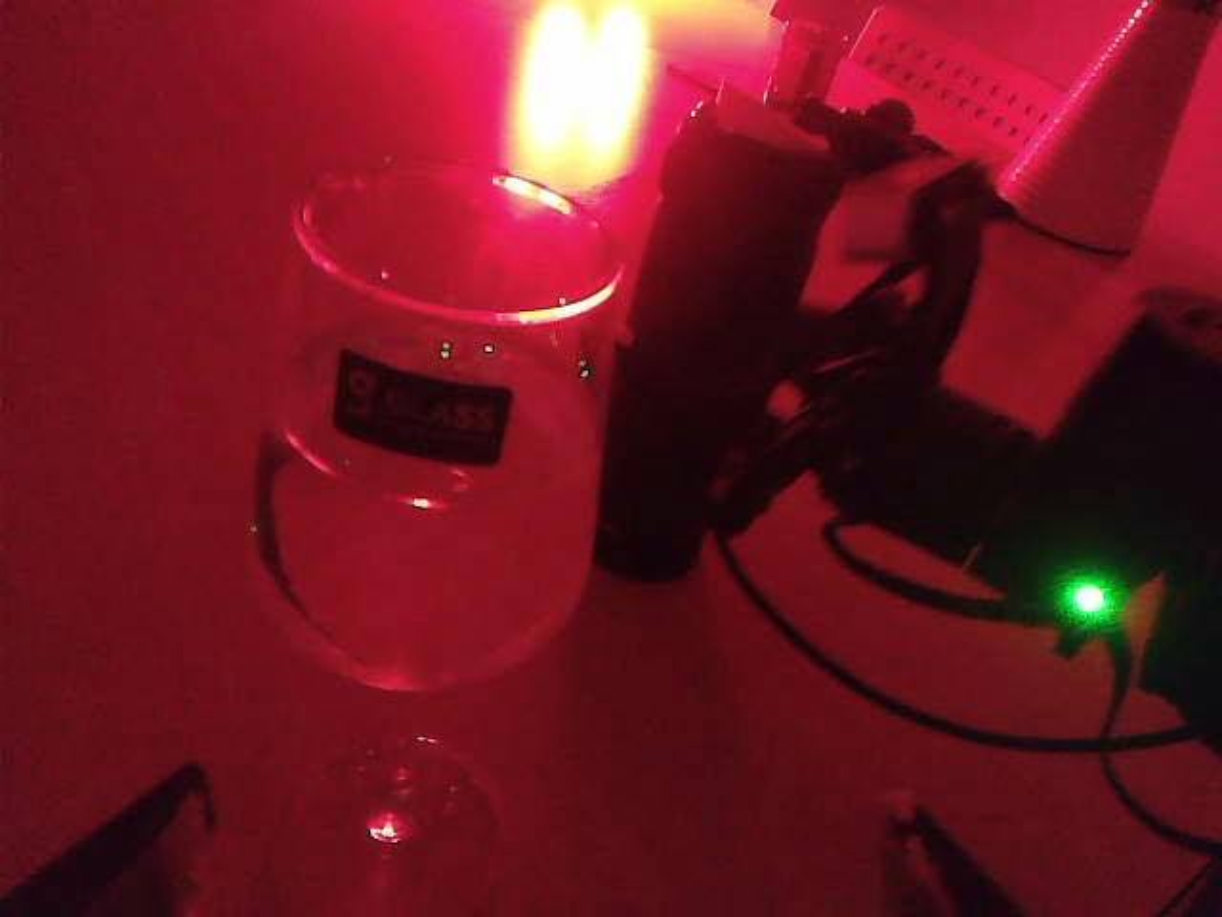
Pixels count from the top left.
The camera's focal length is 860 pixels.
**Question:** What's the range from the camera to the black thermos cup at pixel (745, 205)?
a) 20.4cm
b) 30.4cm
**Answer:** b)

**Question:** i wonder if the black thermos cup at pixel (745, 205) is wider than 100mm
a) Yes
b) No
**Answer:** b)

